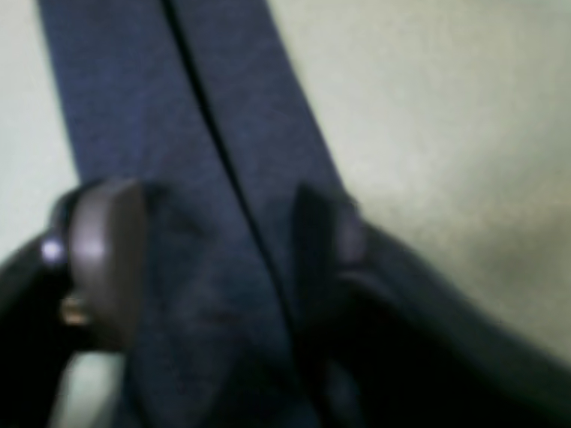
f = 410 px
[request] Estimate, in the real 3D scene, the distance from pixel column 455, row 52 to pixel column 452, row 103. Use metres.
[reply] 0.017 m
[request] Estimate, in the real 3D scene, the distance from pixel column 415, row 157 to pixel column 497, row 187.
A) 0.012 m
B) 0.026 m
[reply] B)
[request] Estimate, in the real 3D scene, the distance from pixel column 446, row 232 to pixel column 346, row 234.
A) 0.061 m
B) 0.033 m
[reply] A)
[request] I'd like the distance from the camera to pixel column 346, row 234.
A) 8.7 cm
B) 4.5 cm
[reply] A)
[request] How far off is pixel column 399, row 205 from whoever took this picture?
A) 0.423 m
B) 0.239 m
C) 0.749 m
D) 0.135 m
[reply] D)
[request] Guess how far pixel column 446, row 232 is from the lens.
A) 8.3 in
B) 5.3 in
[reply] B)
